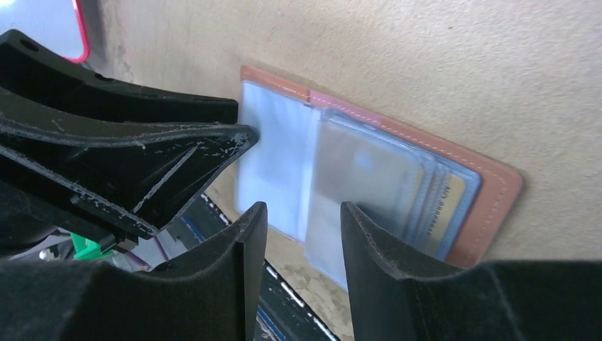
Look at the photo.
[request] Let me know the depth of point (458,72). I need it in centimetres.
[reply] 10.9 cm.
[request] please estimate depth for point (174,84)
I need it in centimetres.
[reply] 27.8 cm.
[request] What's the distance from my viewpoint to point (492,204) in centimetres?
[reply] 11.5 cm.
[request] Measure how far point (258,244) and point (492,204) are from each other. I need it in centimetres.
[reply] 8.9 cm.
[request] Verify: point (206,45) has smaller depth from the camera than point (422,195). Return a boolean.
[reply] False
